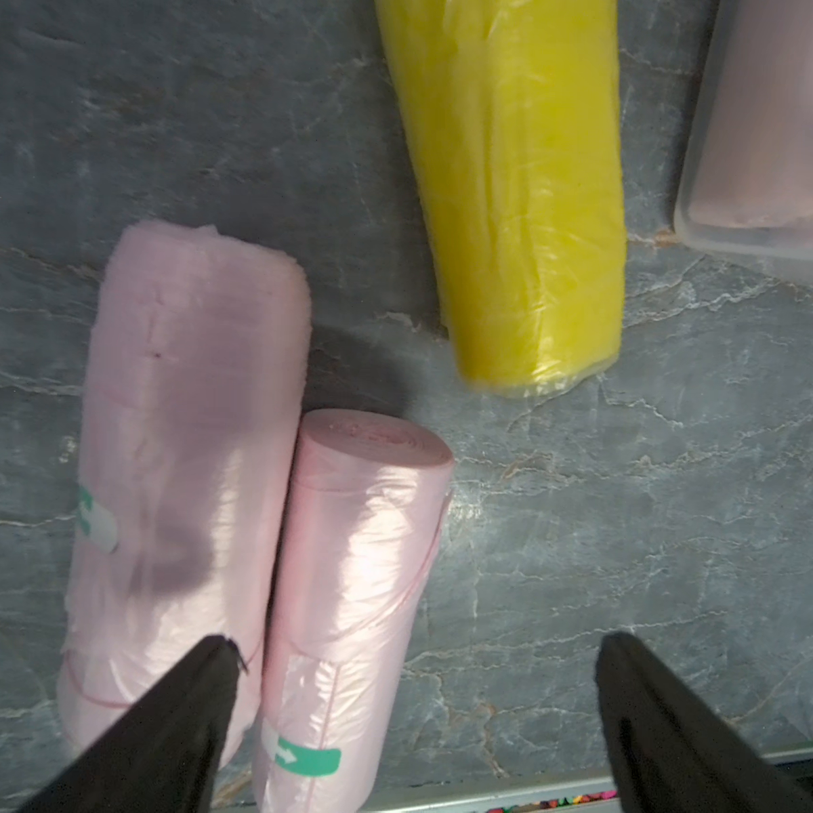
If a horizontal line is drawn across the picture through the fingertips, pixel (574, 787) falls below it.
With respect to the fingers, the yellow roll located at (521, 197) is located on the right.
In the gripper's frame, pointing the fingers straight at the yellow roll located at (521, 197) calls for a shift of 0.026 m to the right and 0.079 m up.
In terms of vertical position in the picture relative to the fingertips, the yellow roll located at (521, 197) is further up.
